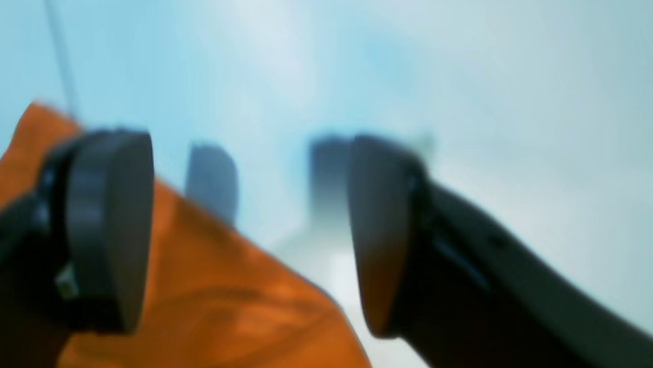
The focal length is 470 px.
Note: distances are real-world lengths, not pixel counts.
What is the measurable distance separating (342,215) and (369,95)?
0.130 ft

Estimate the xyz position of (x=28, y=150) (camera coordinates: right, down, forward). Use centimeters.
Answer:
(-10.7, -1.2, 15.6)

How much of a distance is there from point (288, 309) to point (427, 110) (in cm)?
8.0

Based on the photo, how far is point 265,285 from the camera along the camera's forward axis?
0.163 metres

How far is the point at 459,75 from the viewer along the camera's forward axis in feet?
0.515

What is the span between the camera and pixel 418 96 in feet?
0.517

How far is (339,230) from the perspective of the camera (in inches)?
6.42

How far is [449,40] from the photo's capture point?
155 millimetres

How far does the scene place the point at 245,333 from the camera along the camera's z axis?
16.4cm

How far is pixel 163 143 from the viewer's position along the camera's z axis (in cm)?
15.8

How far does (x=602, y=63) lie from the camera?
15.7 cm

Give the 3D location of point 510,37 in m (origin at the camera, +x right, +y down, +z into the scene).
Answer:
(0.054, -0.044, 0.156)

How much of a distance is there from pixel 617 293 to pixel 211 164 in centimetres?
13.8

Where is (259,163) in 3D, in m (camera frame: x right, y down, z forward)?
(-0.023, -0.007, 0.159)

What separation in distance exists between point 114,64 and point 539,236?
15.1 cm

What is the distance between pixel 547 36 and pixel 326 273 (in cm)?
9.9

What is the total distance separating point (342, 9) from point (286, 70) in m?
0.025

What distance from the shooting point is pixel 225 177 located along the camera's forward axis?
160 mm
